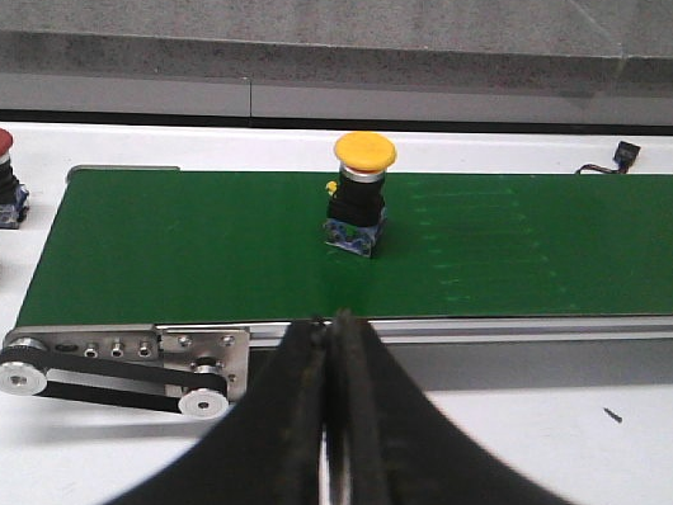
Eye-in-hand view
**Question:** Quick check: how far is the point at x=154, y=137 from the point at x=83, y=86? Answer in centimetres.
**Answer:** 8.2 centimetres

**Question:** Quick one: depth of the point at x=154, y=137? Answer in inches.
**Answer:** 24.3 inches

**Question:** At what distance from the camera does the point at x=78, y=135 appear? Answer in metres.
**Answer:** 0.606 metres

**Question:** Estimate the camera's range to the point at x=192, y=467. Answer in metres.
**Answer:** 0.066 metres

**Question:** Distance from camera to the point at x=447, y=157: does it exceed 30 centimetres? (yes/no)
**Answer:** Yes

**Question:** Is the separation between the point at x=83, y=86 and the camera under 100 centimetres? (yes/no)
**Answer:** Yes

